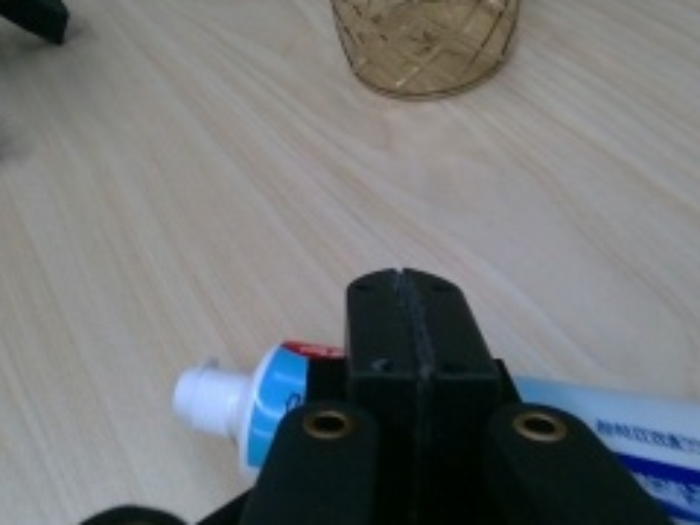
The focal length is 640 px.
Q: I want to know how far the spot at pixel <599, 144> is from the camera. Use millimeters.
A: 221 millimetres
Q: Compute the depth of the spot at pixel <258, 68> in camera coordinates. Use millimeters.
A: 281 millimetres
Q: hey which is further back, the spot at pixel <675, 491> or the spot at pixel <103, 339>
A: the spot at pixel <103, 339>
Q: Say how far the spot at pixel <666, 310> is from the spot at pixel <103, 339>. Use millimeters.
A: 175 millimetres
Q: What depth does the camera see the spot at pixel <666, 310> at, in millimeters?
A: 181 millimetres
Q: The spot at pixel <354, 100> and the spot at pixel <18, 357>: which is further from the camera?
A: the spot at pixel <354, 100>
Q: Straight-line distance, the spot at pixel <354, 100> to the spot at pixel <675, 491>, in millimeters?
A: 181 millimetres
